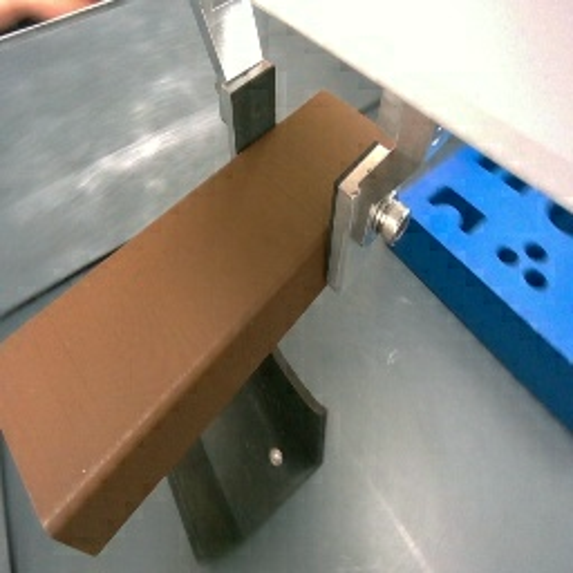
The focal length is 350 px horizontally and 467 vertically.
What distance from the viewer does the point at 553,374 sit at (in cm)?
27.9

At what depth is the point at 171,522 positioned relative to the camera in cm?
27.1

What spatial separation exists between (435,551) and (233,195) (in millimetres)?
247

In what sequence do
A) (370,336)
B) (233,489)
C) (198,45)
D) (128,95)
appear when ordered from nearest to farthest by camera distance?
(233,489), (370,336), (128,95), (198,45)

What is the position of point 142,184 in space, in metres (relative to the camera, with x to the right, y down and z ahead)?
(-0.168, -0.093, 0.425)

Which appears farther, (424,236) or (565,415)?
(424,236)

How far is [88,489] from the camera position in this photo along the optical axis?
8.2cm

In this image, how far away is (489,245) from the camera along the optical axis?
326mm

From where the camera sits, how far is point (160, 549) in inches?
10.33

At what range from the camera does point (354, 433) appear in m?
0.30

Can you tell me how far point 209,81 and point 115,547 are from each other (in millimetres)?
401

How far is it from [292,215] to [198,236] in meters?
0.03

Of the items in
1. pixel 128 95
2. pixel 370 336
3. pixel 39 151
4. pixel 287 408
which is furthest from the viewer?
pixel 128 95

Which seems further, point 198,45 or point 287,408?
point 198,45

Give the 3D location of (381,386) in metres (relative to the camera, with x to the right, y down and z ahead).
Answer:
(0.093, 0.068, 0.317)

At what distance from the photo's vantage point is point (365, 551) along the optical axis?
0.25 meters

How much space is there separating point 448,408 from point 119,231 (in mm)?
380

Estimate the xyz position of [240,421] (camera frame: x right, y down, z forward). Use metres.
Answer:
(-0.034, 0.088, 0.301)

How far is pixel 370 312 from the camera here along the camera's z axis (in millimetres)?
358

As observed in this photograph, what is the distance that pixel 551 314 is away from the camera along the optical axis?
11.20 inches

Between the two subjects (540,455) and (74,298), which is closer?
(74,298)

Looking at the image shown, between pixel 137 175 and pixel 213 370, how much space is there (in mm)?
378

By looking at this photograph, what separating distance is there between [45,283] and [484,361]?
0.46m
